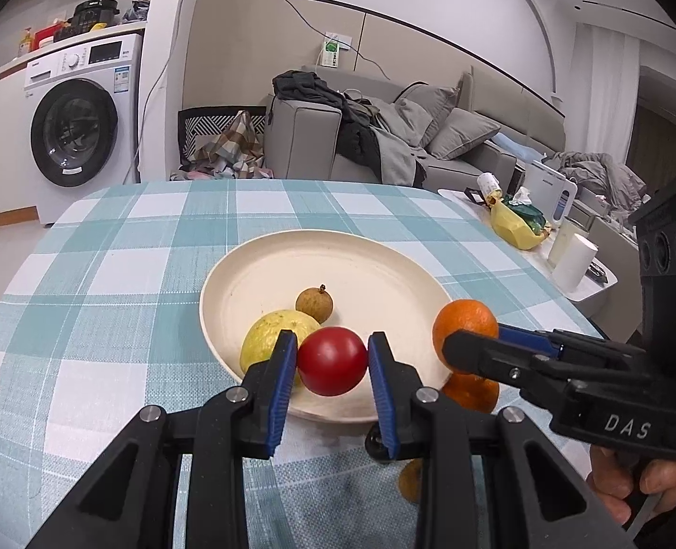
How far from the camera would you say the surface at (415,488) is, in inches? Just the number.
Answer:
4.5
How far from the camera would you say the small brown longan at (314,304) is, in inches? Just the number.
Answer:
8.0
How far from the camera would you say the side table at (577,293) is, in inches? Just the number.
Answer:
20.9
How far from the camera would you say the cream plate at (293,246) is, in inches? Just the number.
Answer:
11.0
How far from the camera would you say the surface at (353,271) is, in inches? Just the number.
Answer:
11.1
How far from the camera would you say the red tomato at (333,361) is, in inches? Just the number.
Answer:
4.5
